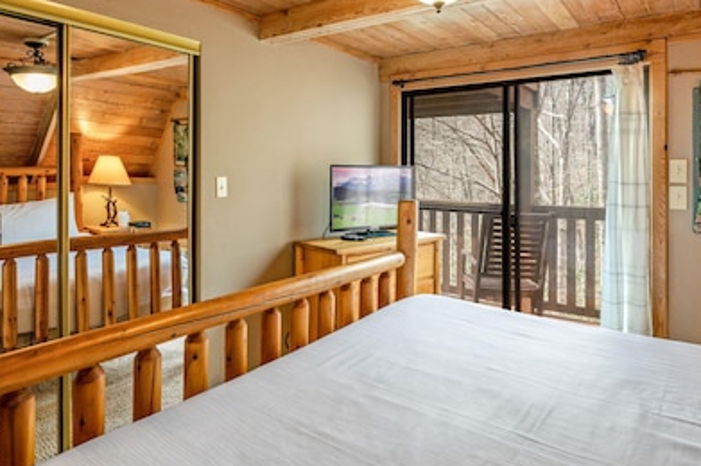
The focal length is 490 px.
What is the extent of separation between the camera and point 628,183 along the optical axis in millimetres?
3024

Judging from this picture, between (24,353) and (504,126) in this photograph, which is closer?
(24,353)

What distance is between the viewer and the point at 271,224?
10.7 ft

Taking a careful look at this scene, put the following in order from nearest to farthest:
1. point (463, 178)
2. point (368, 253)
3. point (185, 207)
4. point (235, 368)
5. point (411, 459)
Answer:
point (411, 459) < point (235, 368) < point (185, 207) < point (368, 253) < point (463, 178)

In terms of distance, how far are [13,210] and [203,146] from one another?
947 millimetres

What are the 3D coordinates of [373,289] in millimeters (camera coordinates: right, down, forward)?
(112, 243, 2203)

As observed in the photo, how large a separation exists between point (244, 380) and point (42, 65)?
1.74m

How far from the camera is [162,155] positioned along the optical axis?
105 inches

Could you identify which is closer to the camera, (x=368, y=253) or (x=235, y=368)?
(x=235, y=368)

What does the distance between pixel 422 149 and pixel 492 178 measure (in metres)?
0.67

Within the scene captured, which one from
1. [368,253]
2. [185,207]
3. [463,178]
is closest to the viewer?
[185,207]

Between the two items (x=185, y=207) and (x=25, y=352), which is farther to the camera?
(x=185, y=207)

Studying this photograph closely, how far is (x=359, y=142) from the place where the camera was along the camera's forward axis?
3981mm

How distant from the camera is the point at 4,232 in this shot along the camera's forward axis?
2.14m

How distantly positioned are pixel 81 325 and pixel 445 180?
9.60ft

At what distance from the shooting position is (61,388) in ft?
7.62

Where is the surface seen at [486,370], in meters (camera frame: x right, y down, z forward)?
(0.42, 0.41, 1.52)

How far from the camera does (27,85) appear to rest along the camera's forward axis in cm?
218

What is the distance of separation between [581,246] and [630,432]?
3.01 meters

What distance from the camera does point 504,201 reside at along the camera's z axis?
377cm

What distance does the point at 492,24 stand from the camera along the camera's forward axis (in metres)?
3.04

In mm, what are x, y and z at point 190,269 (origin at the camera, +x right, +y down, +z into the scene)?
(-877, 192, 2805)

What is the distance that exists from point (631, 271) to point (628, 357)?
67.2 inches
